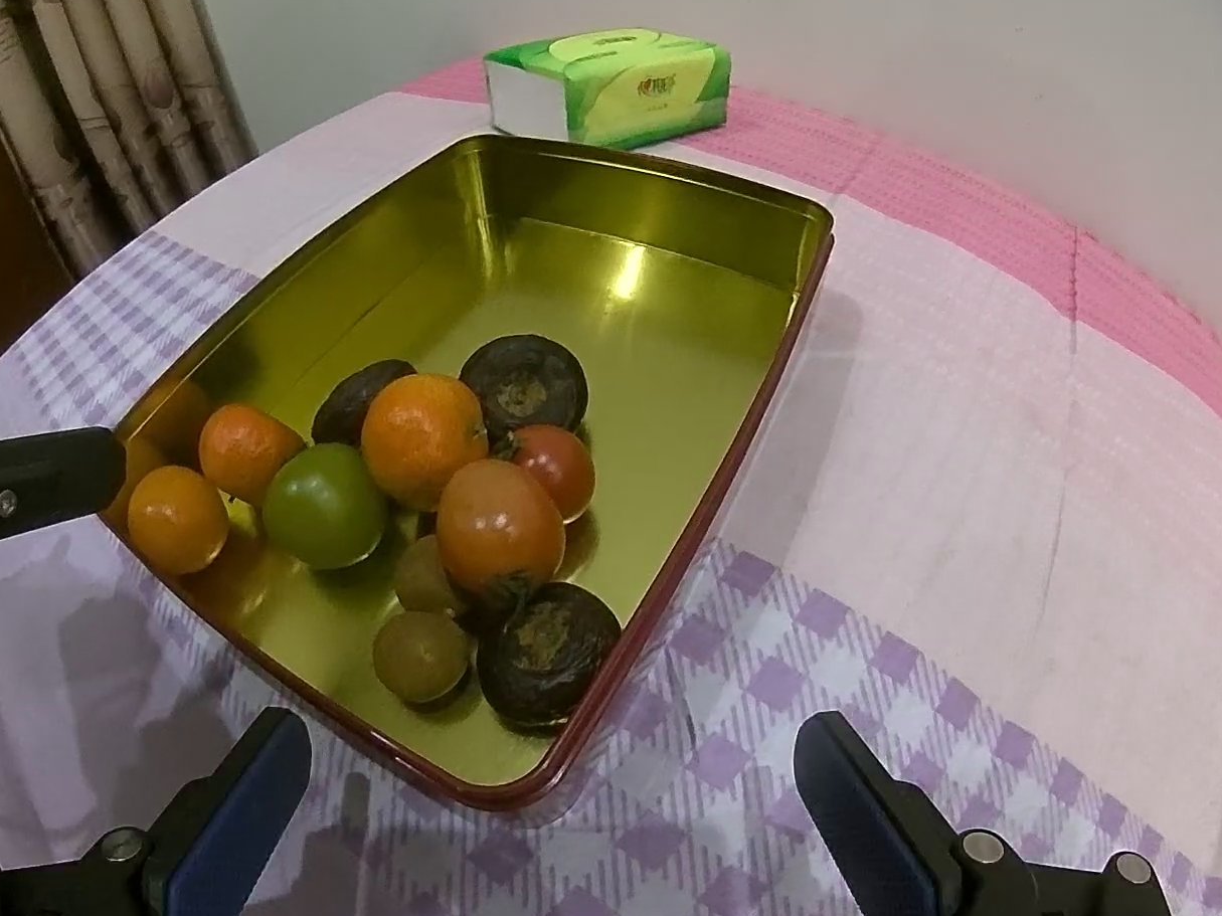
Query: The orange tomato seen at (499, 527) narrower than 0.016 metres? (yes/no)
Result: no
Query: would the orange tomato seen at (499, 527) travel farther from the camera or closer to it on its way to the gold tray seen at (678, 278)?
Result: farther
Query: quick depth q: does the gold tray seen at (678, 278) need to go farther from the cam or closer to the cam to get to the red tomato seen at (544, 450)?
Result: closer
Query: In the picture, does the path from the orange tomato seen at (499, 527) to the gold tray seen at (678, 278) go down or up?
Result: up
Query: From what you can see on screen, is the gold tray seen at (678, 278) up or down from the red tomato seen at (544, 450)?
Result: up
